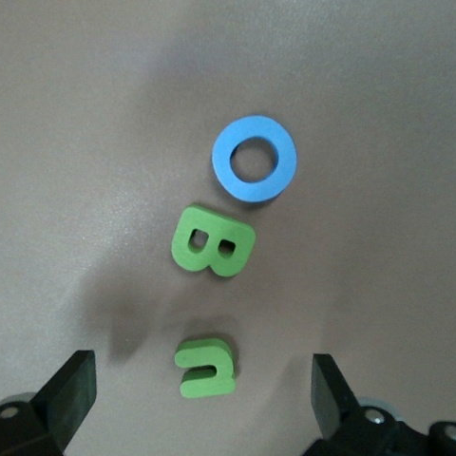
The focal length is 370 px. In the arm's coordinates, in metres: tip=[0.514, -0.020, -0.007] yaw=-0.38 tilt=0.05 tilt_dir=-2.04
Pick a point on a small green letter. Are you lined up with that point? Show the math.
Small green letter: pixel (205, 367)
Going straight down, the gripper lands at: (204, 371)
Gap right in the image ~ 0.001 m
Gap up in the image ~ 0.001 m
Image right, in the arm's axes = (cos(yaw), sin(yaw)) = (cos(-0.38), sin(-0.38)) = (0.929, -0.371)
Image up, in the arm's axes = (-sin(yaw), cos(yaw)) = (0.371, 0.929)
Move = gap right * image right + gap up * image up = 0.001 * (0.929, -0.371) + 0.001 * (0.371, 0.929) = (0.001, 0.001) m
Target = tip + move = (0.514, -0.020) + (0.001, 0.001) = (0.515, -0.019) m
Length of the move = sqrt(0.001**2 + 0.001**2) = 0.001 m
Lined up (within 0.02 m)? 0.001 < 0.02, so yes
